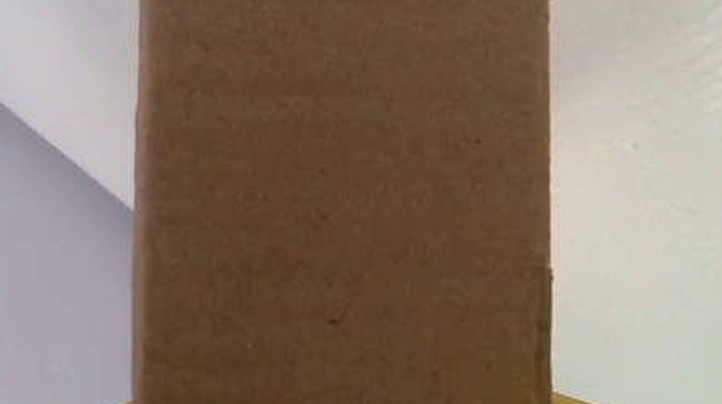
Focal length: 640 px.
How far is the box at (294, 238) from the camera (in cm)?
6.0
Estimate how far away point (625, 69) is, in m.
0.162
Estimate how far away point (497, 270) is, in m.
0.061
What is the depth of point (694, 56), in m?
0.147
